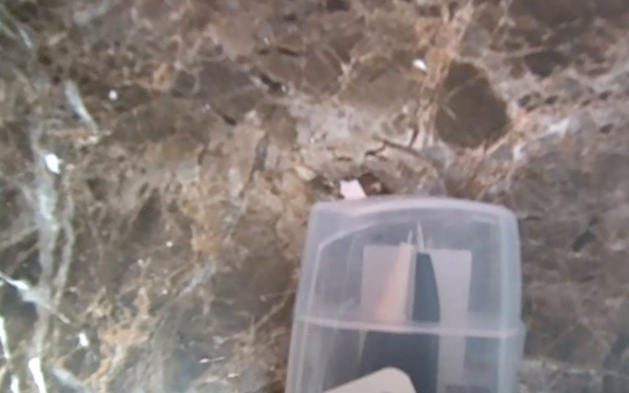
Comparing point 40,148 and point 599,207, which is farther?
point 40,148

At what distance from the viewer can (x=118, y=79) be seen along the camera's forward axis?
0.10 meters

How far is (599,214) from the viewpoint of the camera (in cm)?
8.2

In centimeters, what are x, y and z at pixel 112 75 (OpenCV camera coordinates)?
(-4.2, -2.3, 10.2)

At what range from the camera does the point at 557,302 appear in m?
0.08

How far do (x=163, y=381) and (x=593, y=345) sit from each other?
0.10 m

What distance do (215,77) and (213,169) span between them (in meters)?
0.02

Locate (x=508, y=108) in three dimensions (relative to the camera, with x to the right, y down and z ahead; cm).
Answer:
(4.2, -1.8, 8.7)

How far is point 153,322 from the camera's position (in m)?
0.10

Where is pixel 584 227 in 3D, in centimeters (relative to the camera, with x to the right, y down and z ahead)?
(6.0, 0.6, 8.2)

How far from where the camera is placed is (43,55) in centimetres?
10.5

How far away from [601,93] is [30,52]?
12.3 centimetres

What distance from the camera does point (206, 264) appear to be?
9.6cm

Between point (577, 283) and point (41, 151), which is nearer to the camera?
point (577, 283)

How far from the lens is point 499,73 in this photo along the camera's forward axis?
8.8cm

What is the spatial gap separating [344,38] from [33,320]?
9.2 centimetres

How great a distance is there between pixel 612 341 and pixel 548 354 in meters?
0.01

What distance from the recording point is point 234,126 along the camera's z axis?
9.7 cm

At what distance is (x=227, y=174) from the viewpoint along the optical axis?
9.7cm
